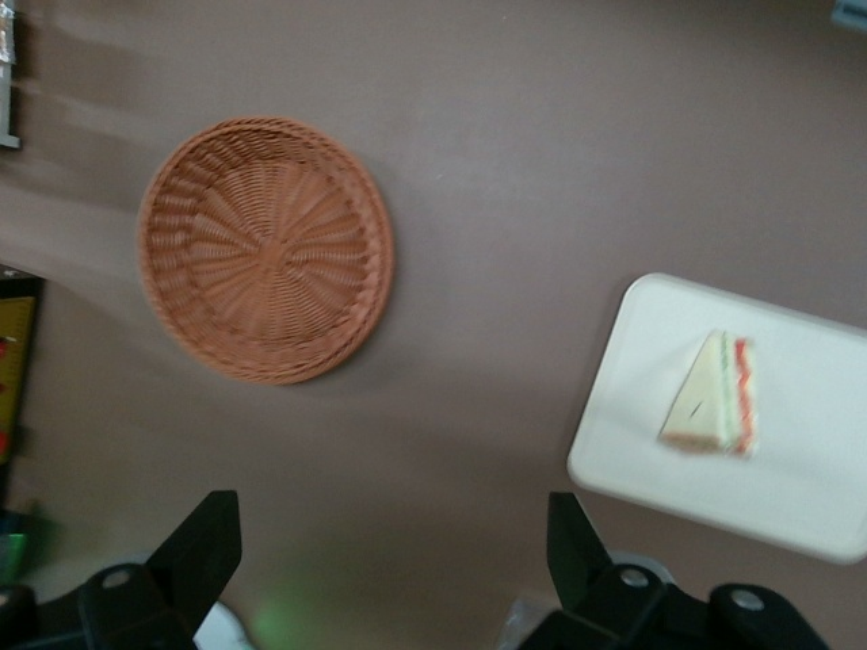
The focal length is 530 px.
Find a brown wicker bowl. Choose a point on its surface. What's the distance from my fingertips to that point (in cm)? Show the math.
Where the fingertips would meet: at (398, 500), depth ≈ 16.3 cm
Brown wicker bowl: at (266, 249), depth ≈ 62.2 cm
Ahead = object depth - fingertip depth = 62.2 - 16.3 = 45.9 cm
Right of the fingertips ≈ -19.0 cm
Down from the fingertips ≈ -15.0 cm
Total distance = √(ahead² + right² + down²) = √(45.9² + (-19.0)² + (-15.0)²) = 51.9 cm
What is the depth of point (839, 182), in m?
0.571
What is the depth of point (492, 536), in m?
0.666
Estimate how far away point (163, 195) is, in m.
0.586
